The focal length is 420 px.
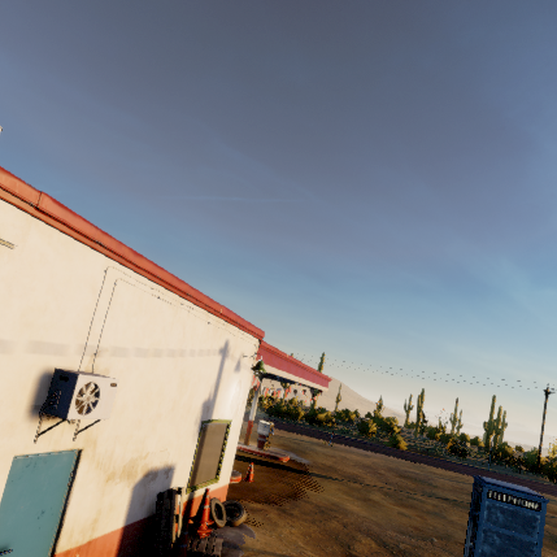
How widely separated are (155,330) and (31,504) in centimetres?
300

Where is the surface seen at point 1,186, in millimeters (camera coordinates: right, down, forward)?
(-2677, -866, 3965)

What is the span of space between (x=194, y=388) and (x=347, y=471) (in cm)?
1602

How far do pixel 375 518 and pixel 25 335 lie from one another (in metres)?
13.3

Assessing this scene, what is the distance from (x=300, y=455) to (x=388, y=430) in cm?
3494

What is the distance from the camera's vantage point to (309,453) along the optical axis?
23938 mm

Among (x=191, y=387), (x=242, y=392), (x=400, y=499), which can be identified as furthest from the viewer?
(x=400, y=499)

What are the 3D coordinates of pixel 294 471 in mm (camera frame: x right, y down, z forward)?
(717, 9099, 18531)

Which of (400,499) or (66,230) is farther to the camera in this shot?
(400,499)

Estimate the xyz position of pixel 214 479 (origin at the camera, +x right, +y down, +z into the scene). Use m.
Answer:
(-1.59, 5.06, 9.76)

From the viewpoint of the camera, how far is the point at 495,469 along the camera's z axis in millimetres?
36805

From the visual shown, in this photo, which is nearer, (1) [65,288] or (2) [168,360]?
(1) [65,288]

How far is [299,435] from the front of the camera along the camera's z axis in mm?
30992

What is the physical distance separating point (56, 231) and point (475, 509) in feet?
29.4

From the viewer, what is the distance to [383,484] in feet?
64.5

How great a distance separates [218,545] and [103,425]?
14.1 ft

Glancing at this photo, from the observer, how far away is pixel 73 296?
5013 mm

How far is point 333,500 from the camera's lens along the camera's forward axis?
577 inches

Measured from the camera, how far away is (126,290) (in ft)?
19.6

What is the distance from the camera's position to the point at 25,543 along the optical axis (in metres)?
4.61

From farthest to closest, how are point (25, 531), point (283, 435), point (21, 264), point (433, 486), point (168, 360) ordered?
point (283, 435) → point (433, 486) → point (168, 360) → point (25, 531) → point (21, 264)

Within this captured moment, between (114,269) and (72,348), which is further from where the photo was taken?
(114,269)

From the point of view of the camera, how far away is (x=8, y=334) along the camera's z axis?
4.19m
